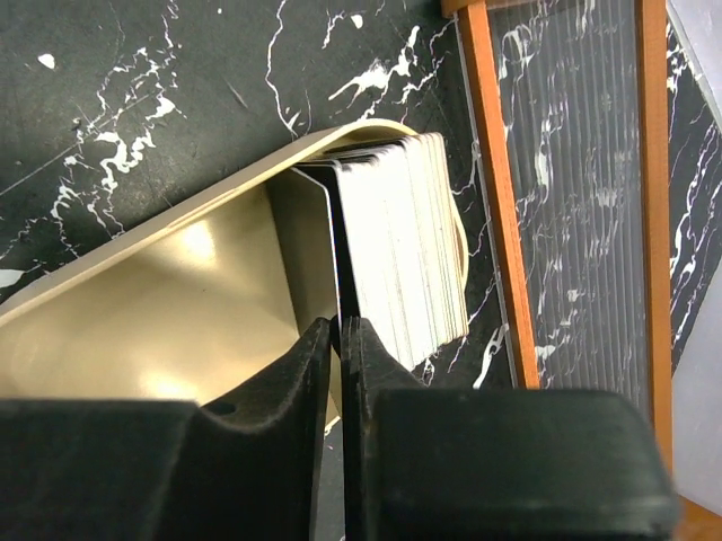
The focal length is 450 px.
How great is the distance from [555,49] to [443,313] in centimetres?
20.1

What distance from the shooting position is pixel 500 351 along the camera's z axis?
29.8 centimetres

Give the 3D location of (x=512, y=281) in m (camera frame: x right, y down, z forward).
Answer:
(0.086, 0.004, 0.253)

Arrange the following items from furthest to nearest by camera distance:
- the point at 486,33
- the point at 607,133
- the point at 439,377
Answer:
the point at 607,133, the point at 439,377, the point at 486,33

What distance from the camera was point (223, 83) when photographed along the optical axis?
0.18 meters

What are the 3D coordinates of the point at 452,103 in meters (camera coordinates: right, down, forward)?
(0.050, -0.093, 0.240)

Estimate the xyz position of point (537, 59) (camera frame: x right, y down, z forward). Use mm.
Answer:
(107, -131, 268)

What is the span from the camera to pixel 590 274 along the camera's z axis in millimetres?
336

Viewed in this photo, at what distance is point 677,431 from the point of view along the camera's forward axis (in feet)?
1.49

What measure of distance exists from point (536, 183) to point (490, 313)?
9.1 centimetres

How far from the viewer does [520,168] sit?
27.8 centimetres

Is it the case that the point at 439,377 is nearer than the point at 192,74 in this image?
No

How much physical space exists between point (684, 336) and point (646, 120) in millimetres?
264

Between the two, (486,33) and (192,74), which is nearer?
(192,74)

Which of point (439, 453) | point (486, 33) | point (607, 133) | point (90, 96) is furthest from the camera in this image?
point (607, 133)

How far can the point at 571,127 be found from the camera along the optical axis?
0.965ft

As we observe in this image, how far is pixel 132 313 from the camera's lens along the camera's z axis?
0.554 ft

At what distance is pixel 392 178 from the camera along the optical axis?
0.514 feet

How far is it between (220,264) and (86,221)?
0.05 meters

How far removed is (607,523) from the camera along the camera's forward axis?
0.03 metres

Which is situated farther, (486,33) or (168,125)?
(486,33)

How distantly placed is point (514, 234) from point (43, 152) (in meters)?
0.21

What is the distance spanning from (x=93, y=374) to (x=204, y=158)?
0.305 ft
